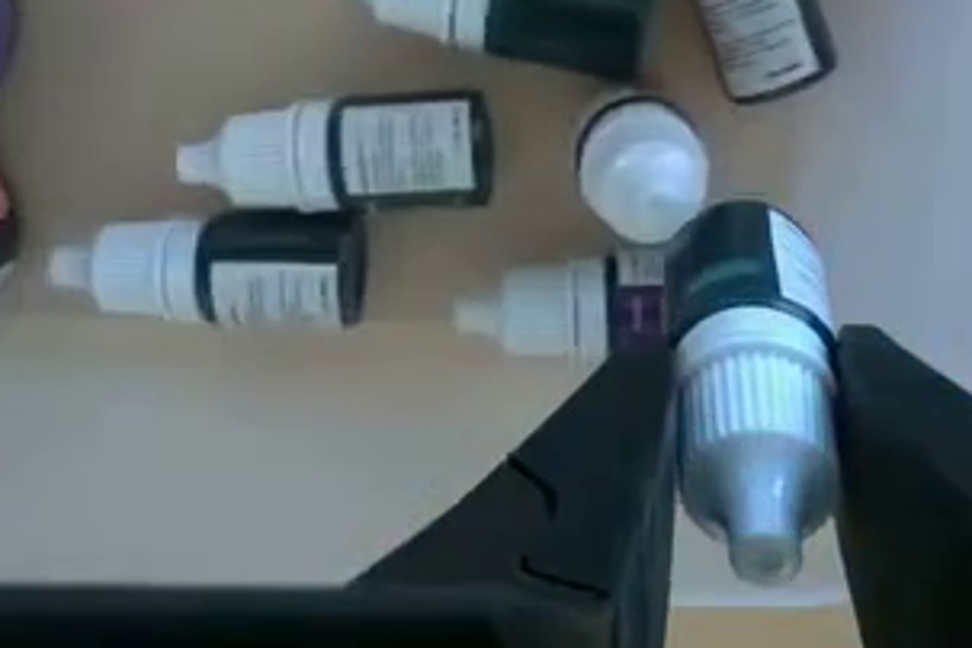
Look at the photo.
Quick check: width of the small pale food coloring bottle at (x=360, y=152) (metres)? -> 0.016 metres
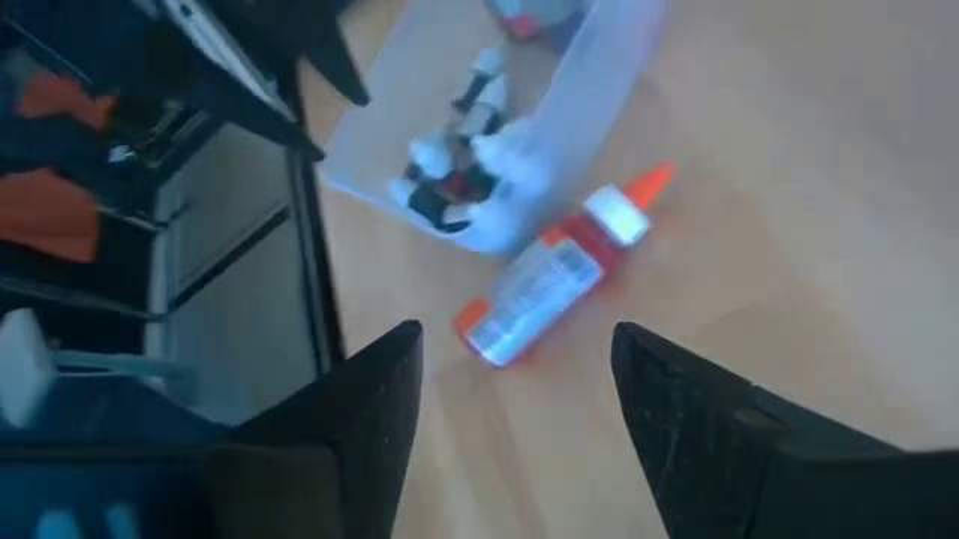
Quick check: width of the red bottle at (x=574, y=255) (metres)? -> 0.030 metres
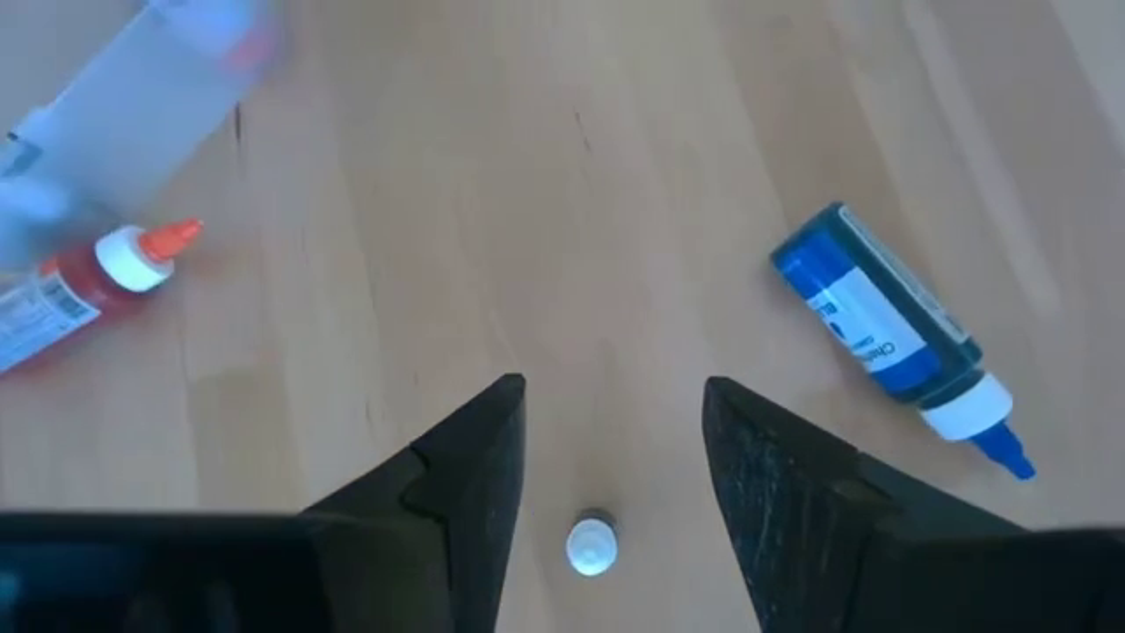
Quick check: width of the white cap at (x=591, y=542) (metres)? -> 0.017 metres
